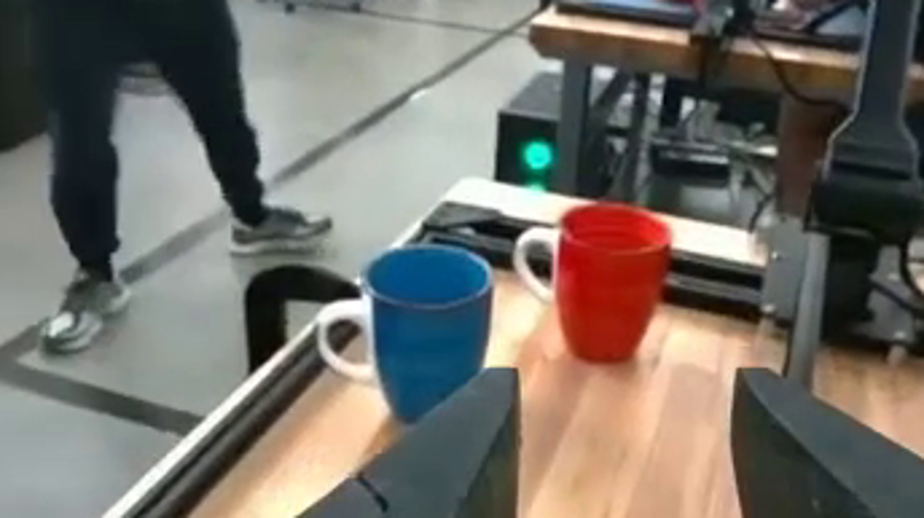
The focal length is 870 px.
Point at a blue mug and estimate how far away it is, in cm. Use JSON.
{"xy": [425, 307], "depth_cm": 53.9}
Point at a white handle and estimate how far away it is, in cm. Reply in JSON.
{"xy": [347, 312], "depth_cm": 57.1}
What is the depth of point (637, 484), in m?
0.564
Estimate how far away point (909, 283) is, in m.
0.752
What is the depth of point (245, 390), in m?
0.595
